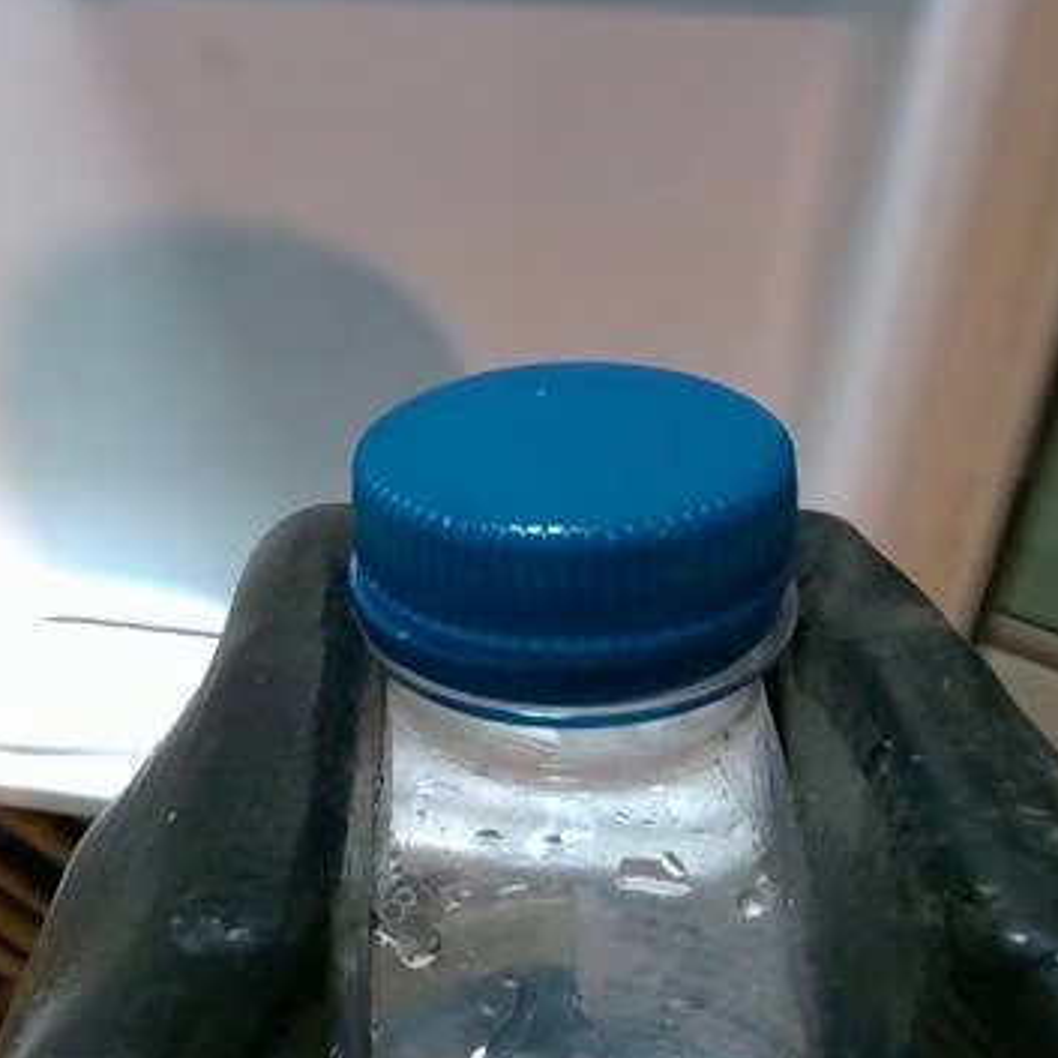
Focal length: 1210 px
how wide would u say the blue cap is
Tell me briefly.
Looks like 2.7 centimeters.
How much distance separates the camera from the blue cap? Tell me briefly.
6.7 centimeters or so.
